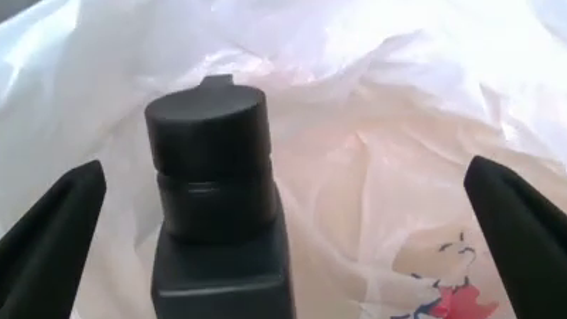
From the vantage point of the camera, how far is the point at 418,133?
215mm

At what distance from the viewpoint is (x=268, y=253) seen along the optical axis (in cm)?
11.7

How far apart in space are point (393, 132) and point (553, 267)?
0.133 meters

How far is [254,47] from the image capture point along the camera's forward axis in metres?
0.163

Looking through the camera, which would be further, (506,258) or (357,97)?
(357,97)

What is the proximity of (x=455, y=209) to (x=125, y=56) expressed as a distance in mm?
166

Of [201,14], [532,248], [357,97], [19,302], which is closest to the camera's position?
[19,302]

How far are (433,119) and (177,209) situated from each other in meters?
0.132

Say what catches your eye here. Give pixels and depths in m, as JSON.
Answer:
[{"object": "bottle", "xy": [221, 291], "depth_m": 0.108}]

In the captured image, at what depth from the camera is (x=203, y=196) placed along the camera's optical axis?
11.7 cm

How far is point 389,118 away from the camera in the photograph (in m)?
0.212

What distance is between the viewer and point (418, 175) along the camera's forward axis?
0.727 ft

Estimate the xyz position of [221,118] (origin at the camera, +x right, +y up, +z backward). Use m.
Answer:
(-0.015, 0.010, -0.112)

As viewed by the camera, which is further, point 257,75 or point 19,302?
point 257,75

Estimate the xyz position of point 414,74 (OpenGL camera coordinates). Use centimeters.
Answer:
(5.3, 3.4, -19.4)

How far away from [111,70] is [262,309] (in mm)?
79

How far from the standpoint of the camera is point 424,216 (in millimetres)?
230

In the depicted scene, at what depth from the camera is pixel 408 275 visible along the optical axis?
0.237 m
